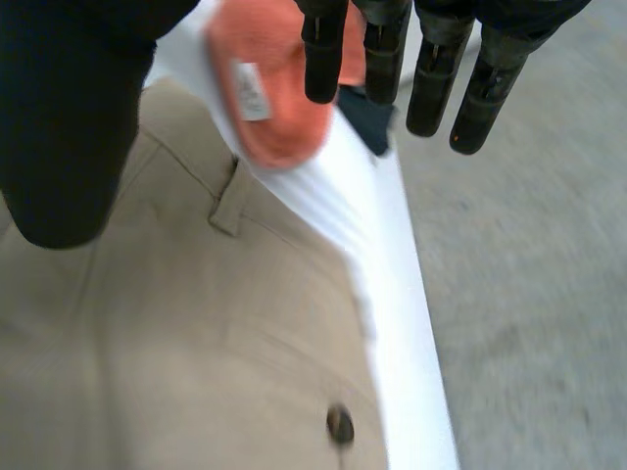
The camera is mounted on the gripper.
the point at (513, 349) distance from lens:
549 millimeters
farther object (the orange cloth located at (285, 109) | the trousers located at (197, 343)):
The orange cloth
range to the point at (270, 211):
311 millimeters
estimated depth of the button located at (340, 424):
300 millimeters
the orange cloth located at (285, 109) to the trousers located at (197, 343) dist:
244 millimeters
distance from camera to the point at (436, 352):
598 millimeters
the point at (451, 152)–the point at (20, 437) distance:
751 millimeters
